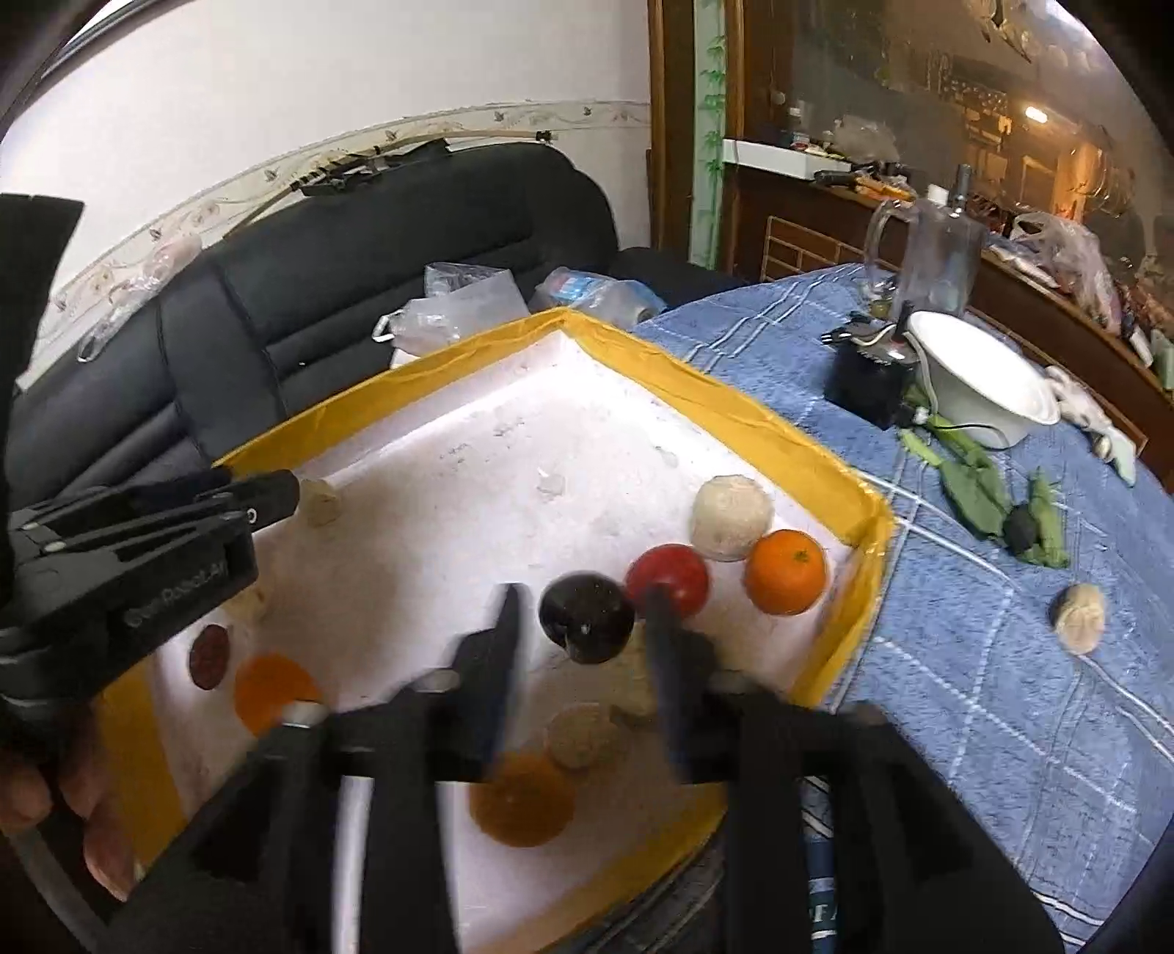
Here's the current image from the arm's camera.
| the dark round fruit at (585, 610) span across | 26 millimetres |
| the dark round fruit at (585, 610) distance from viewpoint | 111 millimetres |
